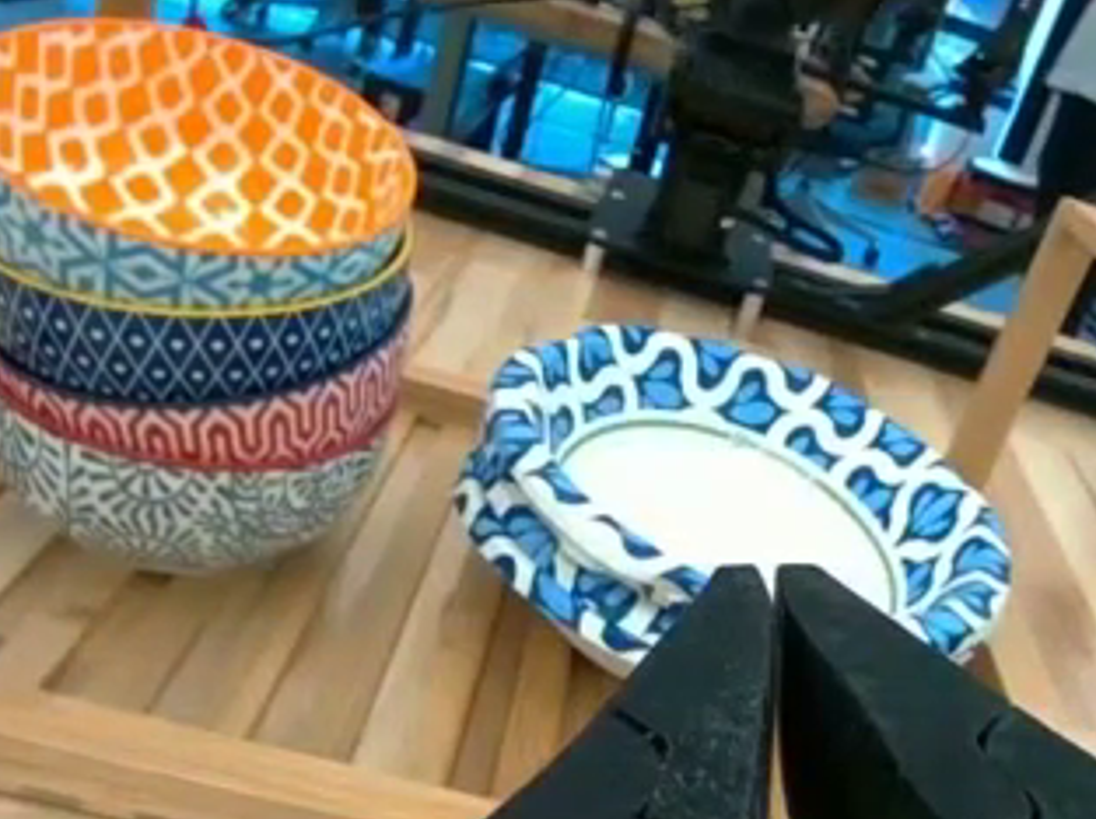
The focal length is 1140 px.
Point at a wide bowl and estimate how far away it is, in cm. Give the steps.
Pixel: (674, 460)
Edge pixels: (456, 506), (967, 485)
Size in pixels = √((967 - 456)² + (506 - 485)²) = 511 px
Actual size ≈ 17.8 cm
Depth = focal length × actual size / size in pixels = 1140 × 17.8 / 511 = 39.7 cm
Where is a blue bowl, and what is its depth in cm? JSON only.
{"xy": [113, 267], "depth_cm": 27.0}
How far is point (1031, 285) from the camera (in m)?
0.471
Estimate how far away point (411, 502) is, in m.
0.428
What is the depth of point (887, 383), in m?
0.707
